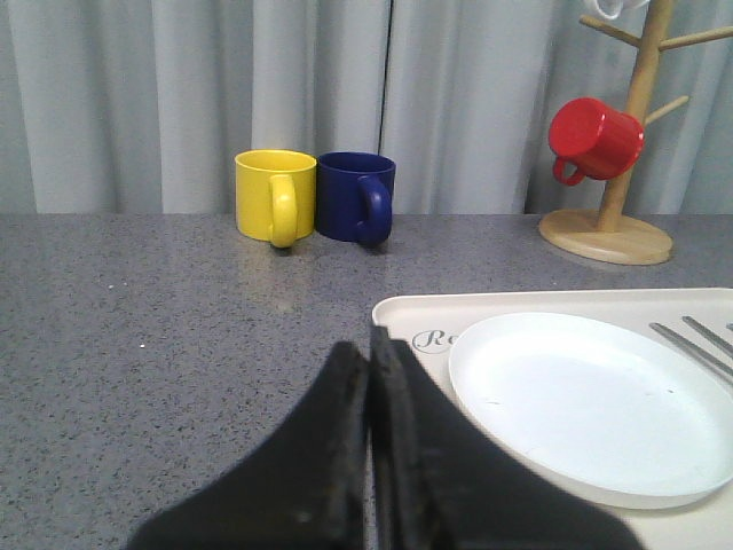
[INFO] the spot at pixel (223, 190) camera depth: 686 mm
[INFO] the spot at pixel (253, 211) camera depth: 604 mm
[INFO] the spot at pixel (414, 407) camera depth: 88 mm
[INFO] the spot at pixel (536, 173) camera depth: 743 mm
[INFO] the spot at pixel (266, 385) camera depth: 385 mm
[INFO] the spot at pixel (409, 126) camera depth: 671 mm
